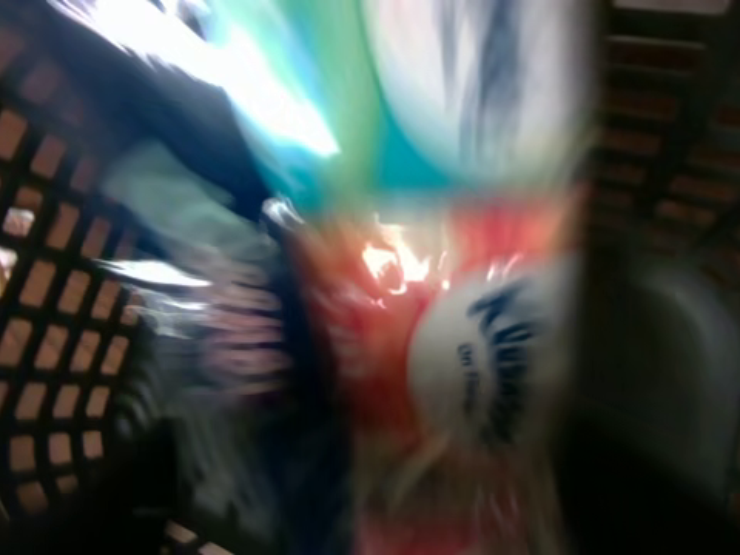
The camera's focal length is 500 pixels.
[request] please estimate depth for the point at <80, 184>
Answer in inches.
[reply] 11.2 in
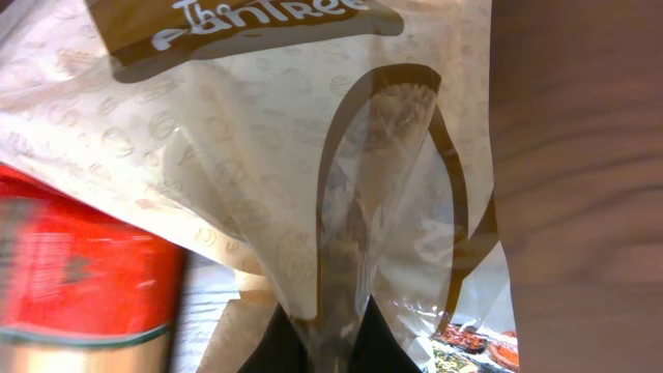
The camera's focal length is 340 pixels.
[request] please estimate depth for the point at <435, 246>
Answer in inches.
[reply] 6.1 in
